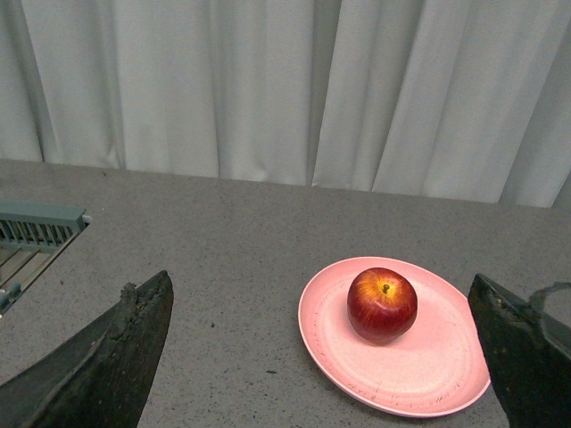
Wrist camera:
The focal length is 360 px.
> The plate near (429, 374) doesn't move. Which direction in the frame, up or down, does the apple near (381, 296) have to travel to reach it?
Down
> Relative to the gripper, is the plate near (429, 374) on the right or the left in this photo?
Right
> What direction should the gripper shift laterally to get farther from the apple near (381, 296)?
Left
